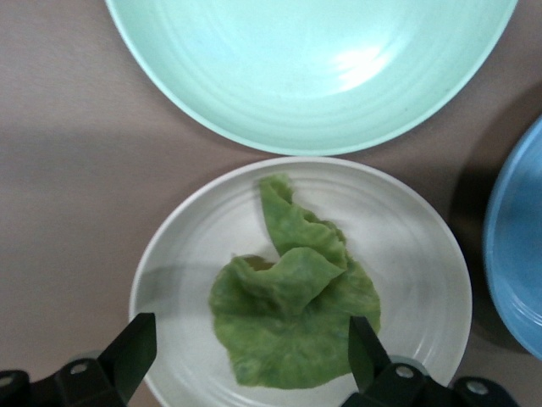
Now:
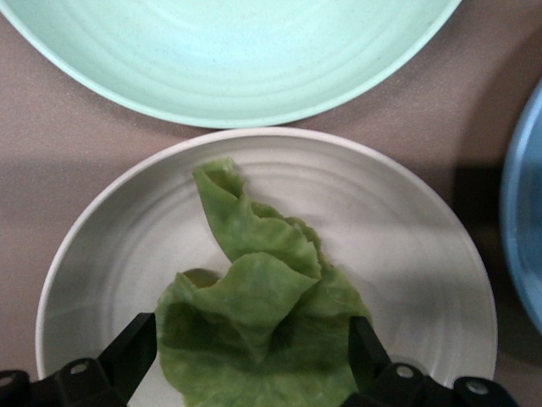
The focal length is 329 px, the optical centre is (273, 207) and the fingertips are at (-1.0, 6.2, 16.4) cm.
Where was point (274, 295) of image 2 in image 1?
[312, 279]
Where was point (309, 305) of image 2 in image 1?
[334, 287]
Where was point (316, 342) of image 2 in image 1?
[335, 315]
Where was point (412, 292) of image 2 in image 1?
[411, 284]
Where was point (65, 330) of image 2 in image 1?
[150, 292]
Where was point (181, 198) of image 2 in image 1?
[243, 200]
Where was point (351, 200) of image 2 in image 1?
[372, 211]
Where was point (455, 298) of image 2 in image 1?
[443, 290]
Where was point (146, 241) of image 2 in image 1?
[212, 230]
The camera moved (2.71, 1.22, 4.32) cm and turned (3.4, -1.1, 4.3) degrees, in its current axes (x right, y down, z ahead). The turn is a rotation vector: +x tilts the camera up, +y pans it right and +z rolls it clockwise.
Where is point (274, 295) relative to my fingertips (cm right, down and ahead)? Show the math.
Match in image 1: (312, 279)
Lens distortion: small
With the camera's turn undone = (312, 279) rotated by (-3.4, 1.1, -4.3) degrees = (325, 297)
Parallax in x = 325 - 274 = 51 px
Pixels from centre = 325 - 273 = 52 px
Depth = (focal length · move right - pixels from centre · move ahead) / parallax = (329 · 2.71 - 52 · 4.32) / 51 = (891.59 - 224.64) / 51 = 666.95 / 51 = 13.1 cm
Right of the camera = (x - centre x) · depth / focal length = (274 - 273) · 13.1 / 329 = 0.0 cm
Down from the camera = (y - centre y) · depth / focal length = (295 - 207) · 13.1 / 329 = 3.5 cm
From the fingertips = (right, down, depth) - fingertips = (0.0, 3.5, 13.1) - (-1.0, 6.2, 16.4) = (1.0, -2.7, -3.3) cm
Would closing now pinch that exact spot? no
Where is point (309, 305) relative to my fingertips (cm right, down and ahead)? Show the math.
Match in image 1: (334, 287)
Lens distortion: small
With the camera's turn undone = (334, 287) rotated by (-3.4, 1.1, -4.3) degrees = (348, 303)
Parallax in x = 348 - 309 = 39 px
Pixels from centre = 348 - 273 = 75 px
Depth = (focal length · move right - pixels from centre · move ahead) / parallax = (329 · 2.71 - 75 · 4.32) / 39 = (891.59 - 324) / 39 = 567.59 / 39 = 14.6 cm
Right of the camera = (x - centre x) · depth / focal length = (309 - 273) · 14.6 / 329 = 1.6 cm
Down from the camera = (y - centre y) · depth / focal length = (305 - 207) · 14.6 / 329 = 4.3 cm
From the fingertips = (right, down, depth) - fingertips = (1.6, 4.3, 14.6) - (-1.0, 6.2, 16.4) = (2.6, -1.9, -1.8) cm
Would closing now pinch that exact spot? no
